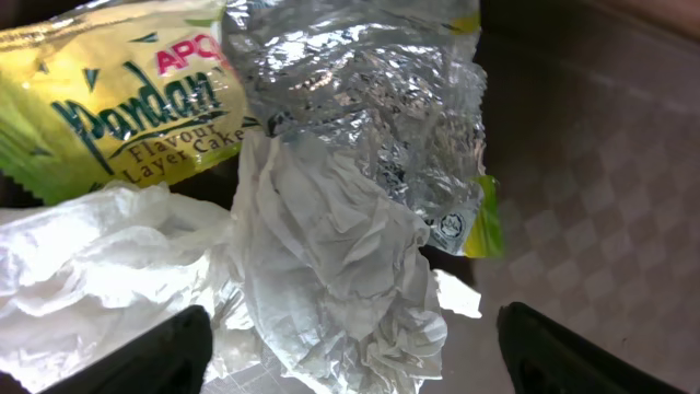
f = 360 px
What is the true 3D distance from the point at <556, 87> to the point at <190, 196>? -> 13cm
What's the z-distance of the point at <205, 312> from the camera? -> 9cm
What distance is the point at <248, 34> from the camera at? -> 8cm
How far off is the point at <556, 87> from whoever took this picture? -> 13cm
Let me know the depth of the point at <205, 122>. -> 9cm
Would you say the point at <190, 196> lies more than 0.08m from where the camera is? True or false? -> true
